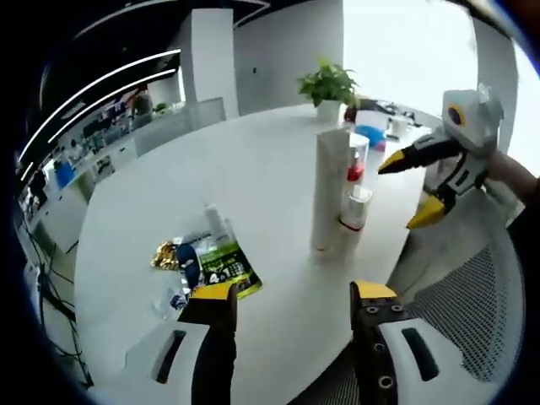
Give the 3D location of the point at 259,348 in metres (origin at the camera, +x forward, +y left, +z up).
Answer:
(0.160, 0.033, -0.166)

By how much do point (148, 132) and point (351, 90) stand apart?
127.5 cm

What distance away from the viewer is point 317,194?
17.7 cm

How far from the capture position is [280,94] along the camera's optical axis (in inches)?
95.27

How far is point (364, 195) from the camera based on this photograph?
0.179 metres

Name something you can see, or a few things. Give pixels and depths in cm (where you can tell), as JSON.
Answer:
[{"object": "tall white tube", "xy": [329, 190], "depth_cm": 17.1}, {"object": "potted plant", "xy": [331, 84], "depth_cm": 74.5}, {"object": "small clear-capped pump bottle", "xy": [352, 211]}]

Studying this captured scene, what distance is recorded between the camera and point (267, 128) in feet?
2.621

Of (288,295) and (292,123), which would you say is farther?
(292,123)

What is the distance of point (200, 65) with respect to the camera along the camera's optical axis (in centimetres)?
163.0

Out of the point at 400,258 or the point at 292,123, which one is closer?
the point at 400,258

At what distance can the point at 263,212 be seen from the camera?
0.341m

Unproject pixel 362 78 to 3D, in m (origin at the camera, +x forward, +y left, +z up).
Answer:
(1.618, -0.902, 1.555)

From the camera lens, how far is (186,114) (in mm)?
946

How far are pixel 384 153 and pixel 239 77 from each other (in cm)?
315.9

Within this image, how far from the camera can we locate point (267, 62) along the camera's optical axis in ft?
7.067

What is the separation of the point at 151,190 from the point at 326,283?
539mm

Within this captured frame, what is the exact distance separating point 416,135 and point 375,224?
36.66 inches

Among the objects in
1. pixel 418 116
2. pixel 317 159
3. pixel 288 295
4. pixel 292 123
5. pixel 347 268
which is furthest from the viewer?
pixel 418 116
